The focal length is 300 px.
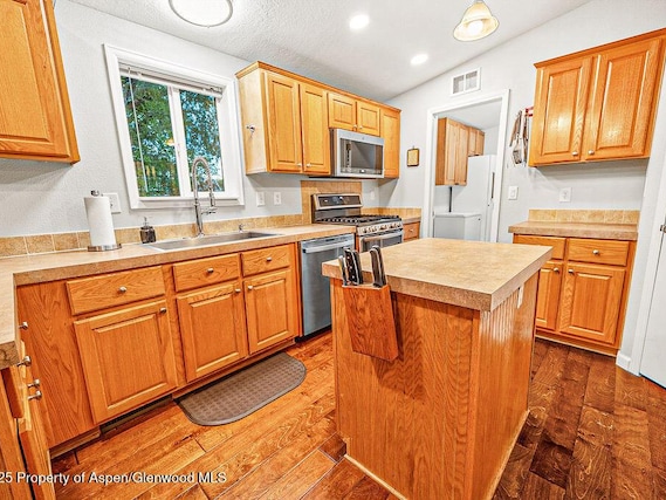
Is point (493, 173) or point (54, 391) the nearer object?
point (54, 391)

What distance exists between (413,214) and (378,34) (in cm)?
194

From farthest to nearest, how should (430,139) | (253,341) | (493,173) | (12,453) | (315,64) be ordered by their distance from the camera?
(493,173) → (430,139) → (315,64) → (253,341) → (12,453)

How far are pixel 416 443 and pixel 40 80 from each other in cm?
227

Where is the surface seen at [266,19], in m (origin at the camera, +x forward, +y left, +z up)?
(2.05, 0.45, 1.57)

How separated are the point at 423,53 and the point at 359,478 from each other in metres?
3.28

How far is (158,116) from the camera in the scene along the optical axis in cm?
219

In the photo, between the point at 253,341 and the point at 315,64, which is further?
the point at 315,64

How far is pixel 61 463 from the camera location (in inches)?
56.4

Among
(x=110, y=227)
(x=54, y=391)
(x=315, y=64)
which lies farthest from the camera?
(x=315, y=64)

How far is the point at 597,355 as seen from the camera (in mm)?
2145

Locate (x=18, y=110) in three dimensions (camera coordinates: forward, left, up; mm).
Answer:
(1415, 1437, 637)

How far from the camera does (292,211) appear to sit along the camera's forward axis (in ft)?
9.63

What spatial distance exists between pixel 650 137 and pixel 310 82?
255 centimetres

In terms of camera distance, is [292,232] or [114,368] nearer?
[114,368]

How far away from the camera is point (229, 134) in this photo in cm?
248

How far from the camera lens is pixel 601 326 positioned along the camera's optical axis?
2087 millimetres

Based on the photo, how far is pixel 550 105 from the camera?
7.72 feet

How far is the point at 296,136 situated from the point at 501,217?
211cm

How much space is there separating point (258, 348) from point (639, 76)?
10.6ft

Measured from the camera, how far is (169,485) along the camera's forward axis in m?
1.29

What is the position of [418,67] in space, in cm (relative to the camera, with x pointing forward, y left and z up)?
(303, -88, 186)

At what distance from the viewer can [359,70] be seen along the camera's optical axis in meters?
2.97
